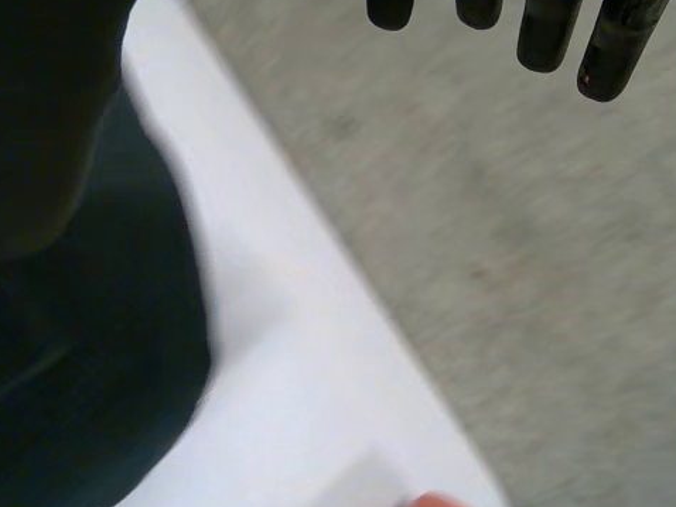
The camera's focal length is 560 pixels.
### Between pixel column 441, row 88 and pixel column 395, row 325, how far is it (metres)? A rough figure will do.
0.25

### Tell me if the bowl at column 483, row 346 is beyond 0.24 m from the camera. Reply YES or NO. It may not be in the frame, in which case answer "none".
none

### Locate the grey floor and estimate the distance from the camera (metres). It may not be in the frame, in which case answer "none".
column 601, row 287, 0.52 m

